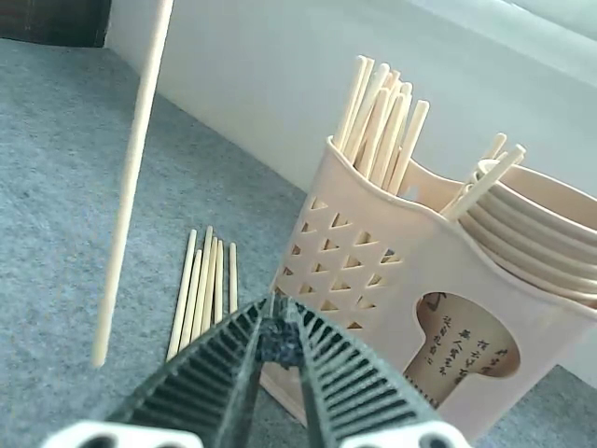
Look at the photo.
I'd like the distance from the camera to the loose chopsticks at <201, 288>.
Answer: Around 317 millimeters.
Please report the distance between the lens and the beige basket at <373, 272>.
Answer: Around 209 millimeters.
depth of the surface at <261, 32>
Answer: Around 531 millimeters.
